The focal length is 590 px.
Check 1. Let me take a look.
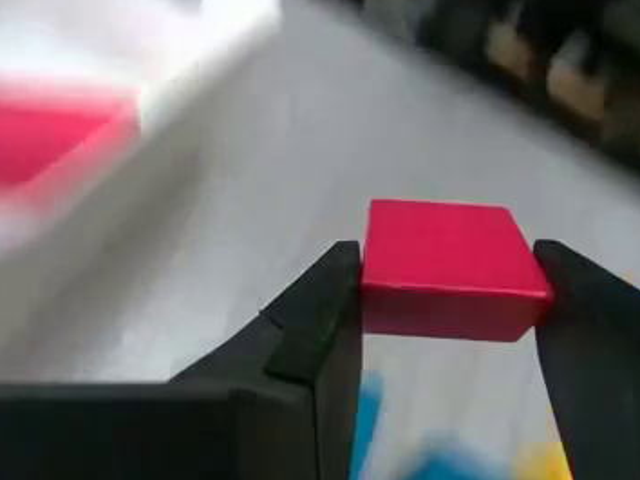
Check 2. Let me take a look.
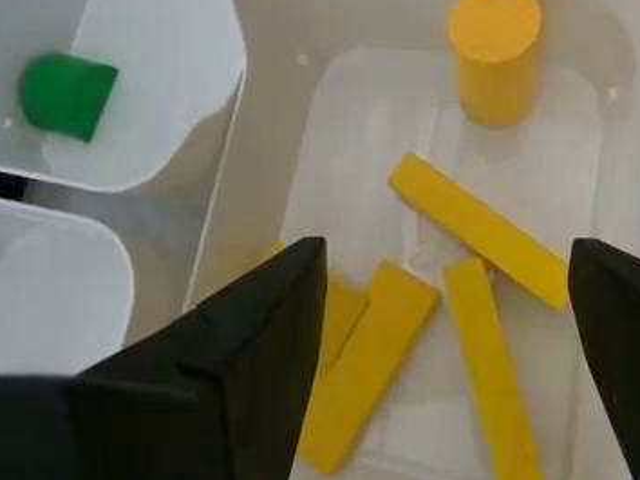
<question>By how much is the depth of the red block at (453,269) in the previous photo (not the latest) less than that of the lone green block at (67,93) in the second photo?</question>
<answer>6.8 in.</answer>
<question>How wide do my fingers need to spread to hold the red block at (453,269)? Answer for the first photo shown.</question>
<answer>1.1 in.</answer>
